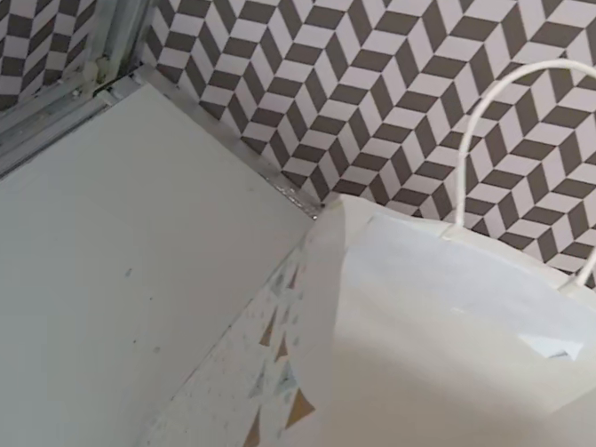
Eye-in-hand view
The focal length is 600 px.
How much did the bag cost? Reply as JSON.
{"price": null, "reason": "can't tell from the photo"}

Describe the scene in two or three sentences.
A white paper bag with a handle and small triangle shapes on its side stands open in front of the camera. Beside it is a plain pale panel with a metal frame along its edges. Behind them is a surface with a grey and white geometric pattern.

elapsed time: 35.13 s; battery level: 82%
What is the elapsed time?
35.13 s

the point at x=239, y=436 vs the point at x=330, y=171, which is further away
the point at x=330, y=171

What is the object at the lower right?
A white paper bag

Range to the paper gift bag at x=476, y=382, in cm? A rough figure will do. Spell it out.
thirty-five centimetres

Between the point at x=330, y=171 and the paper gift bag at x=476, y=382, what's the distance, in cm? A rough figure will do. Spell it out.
twenty-seven centimetres

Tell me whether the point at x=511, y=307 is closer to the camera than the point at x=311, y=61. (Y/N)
Y

